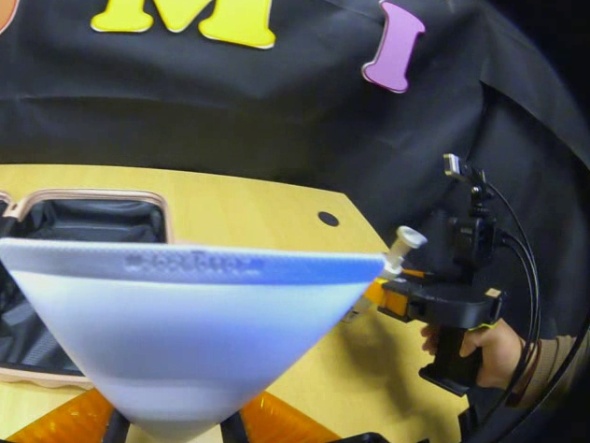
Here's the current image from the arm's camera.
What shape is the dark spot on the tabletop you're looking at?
It is round.

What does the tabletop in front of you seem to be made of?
Wood or wood-look laminate

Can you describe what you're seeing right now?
I see a pale tube-like item held up close over a yellowish table, with an open case on the left, a person's hand holding a black device on the right, and colorful letters on a dark backdrop.

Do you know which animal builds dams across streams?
Beavers build dams across streams.

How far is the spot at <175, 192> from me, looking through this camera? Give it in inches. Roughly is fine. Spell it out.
Twenty-two inches.

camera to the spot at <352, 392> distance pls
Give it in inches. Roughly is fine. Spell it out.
Fourteen inches.

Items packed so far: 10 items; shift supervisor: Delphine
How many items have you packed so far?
10 items

